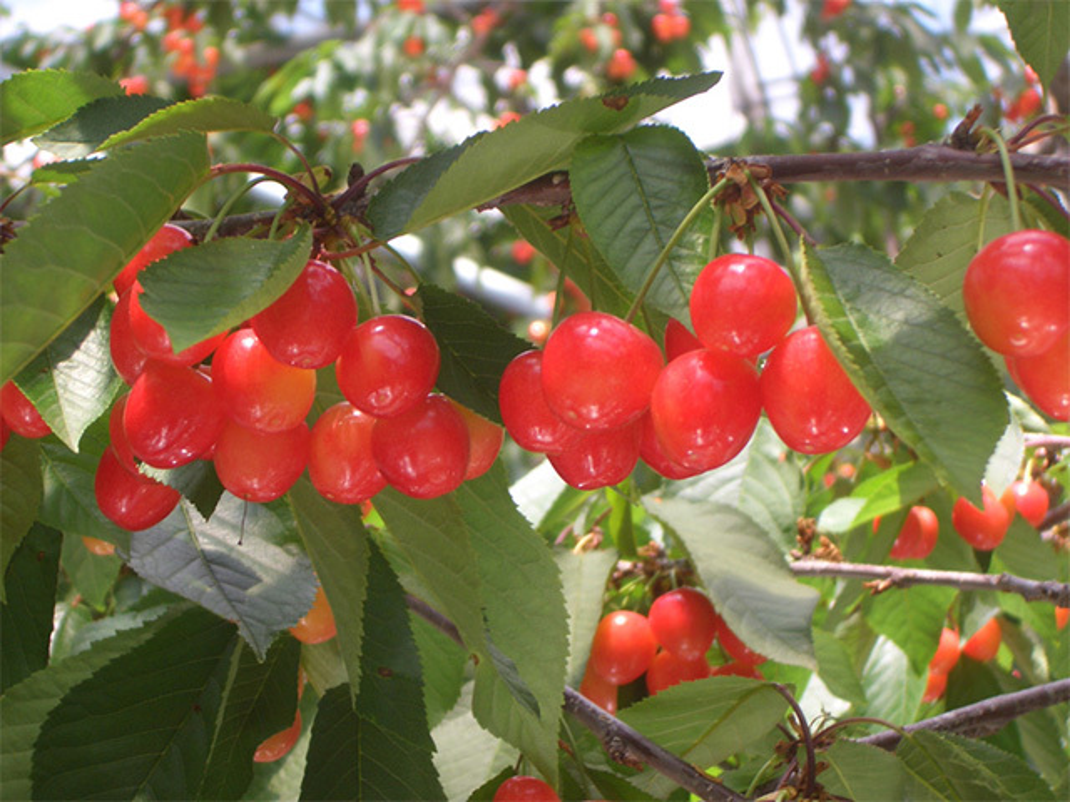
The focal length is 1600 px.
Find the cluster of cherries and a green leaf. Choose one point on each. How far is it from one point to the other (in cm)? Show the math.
Cluster of cherries: at (682, 395), depth ≈ 29.8 cm
Green leaf: at (515, 152), depth ≈ 31.3 cm
Difference in the image plane ≈ 5.7 cm
Depth difference = 31.3 − 29.8 = 1.5 cm
Total distance = √(difference in the image plane² + depth difference²) = √(5.7² + 1.5²) = 5.9 cm
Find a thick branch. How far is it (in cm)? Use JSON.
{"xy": [938, 577], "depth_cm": 50.5}
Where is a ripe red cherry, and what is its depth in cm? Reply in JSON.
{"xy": [811, 395], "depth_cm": 29.3}
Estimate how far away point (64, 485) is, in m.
0.41
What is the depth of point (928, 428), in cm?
27.2
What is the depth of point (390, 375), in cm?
31.4
